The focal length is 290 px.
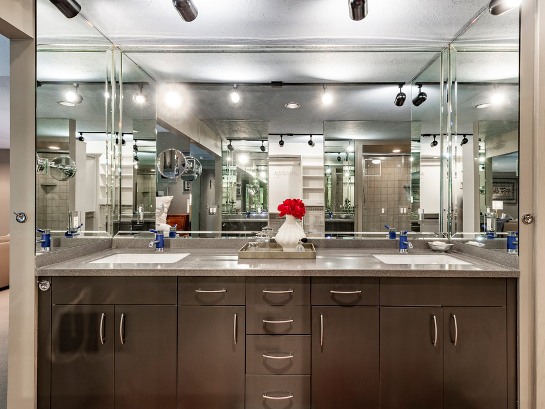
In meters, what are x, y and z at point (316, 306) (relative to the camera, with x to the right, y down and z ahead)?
(0.25, 0.58, 1.64)

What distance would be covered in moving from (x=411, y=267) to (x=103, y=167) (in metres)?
2.36

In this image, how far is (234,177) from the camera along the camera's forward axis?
2455 mm

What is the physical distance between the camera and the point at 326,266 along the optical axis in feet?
5.57

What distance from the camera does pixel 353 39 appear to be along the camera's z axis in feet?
6.91

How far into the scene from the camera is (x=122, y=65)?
241 centimetres

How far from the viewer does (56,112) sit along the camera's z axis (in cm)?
200

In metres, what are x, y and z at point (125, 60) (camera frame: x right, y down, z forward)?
(-1.19, -1.16, 2.41)

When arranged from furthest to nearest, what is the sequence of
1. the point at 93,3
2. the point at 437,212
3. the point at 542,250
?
the point at 437,212
the point at 93,3
the point at 542,250

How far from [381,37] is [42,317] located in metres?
2.80

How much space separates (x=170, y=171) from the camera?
8.07ft

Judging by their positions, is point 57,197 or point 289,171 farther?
point 289,171

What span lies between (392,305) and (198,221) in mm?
1590

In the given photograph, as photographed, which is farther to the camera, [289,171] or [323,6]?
[289,171]

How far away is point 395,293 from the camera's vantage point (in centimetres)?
163

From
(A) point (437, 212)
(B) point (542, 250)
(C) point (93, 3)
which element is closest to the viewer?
(B) point (542, 250)

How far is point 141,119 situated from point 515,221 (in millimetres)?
2754

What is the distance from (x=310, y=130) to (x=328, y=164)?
1.07 ft

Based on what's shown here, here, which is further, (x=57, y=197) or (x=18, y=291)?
(x=57, y=197)

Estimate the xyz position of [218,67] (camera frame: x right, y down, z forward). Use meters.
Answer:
(-0.42, -1.08, 2.33)

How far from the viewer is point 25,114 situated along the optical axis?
1.71 m

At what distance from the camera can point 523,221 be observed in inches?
63.5

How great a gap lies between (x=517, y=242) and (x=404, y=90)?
1.43 meters
